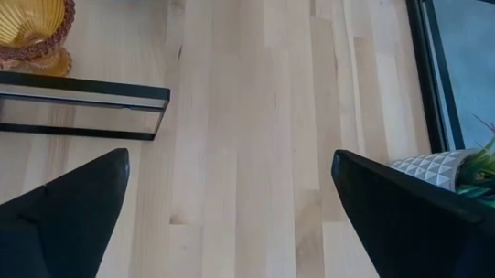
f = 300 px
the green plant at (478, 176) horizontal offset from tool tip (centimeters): 34 right
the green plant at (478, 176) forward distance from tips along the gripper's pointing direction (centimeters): 23
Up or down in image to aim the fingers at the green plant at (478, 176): down
